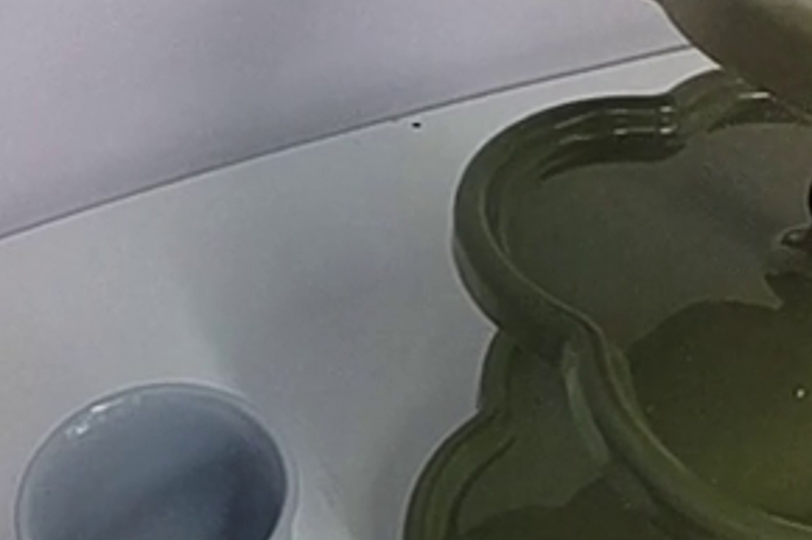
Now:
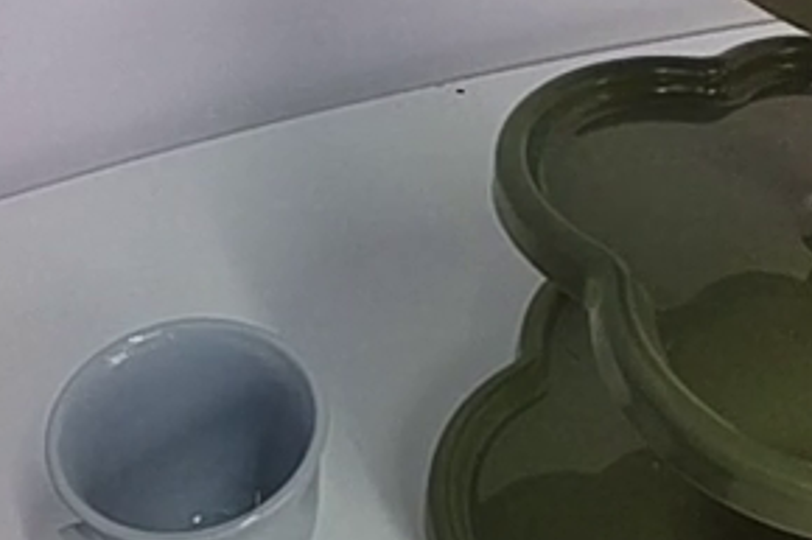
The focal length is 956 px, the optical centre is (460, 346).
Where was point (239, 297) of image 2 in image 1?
[202, 349]
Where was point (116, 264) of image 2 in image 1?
[77, 317]
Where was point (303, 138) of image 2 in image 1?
[261, 180]
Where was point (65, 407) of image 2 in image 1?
[34, 481]
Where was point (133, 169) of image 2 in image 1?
[90, 217]
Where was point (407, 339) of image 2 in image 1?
[374, 386]
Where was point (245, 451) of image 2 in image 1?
[217, 514]
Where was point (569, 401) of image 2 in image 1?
[540, 443]
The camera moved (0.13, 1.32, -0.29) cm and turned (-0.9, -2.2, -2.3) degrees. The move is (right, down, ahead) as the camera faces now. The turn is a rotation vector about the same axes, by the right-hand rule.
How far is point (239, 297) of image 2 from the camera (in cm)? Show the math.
In image 1: (202, 349)
Lens distortion: small
Without the rotation = (202, 349) rotated by (0.9, 2.2, 2.3) degrees = (241, 324)
Disparity in y = 324 − 297 = 27 px
Pixels from centre = 324 − 346 = -22 px
Depth = (focal length × move down − pixels from centre × move ahead) / disparity = (956 × 1.32 − (-22) × (-0.29)) / 27 = (1261.92 − 6.38) / 27 = 1255.54 / 27 = 46.5 cm
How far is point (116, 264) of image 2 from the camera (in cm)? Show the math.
In image 1: (77, 317)
Lens distortion: too large to triangulate
Depth by eye ≈ 47.0 cm
